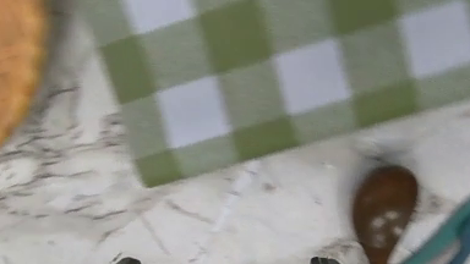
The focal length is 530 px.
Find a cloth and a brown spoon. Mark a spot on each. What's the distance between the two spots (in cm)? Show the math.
Cloth: at (298, 18), depth ≈ 20.6 cm
Brown spoon: at (388, 190), depth ≈ 24.0 cm
Gap across the image ≈ 7.9 cm
Depth gap = 24.0 - 20.6 = 3.4 cm
Total distance = sqrt(gap across the image^2 + depth gap^2) = sqrt(7.9^2 + 3.4^2) = 8.6 cm
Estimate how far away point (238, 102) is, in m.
0.214
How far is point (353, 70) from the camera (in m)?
0.207
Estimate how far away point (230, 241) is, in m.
0.275
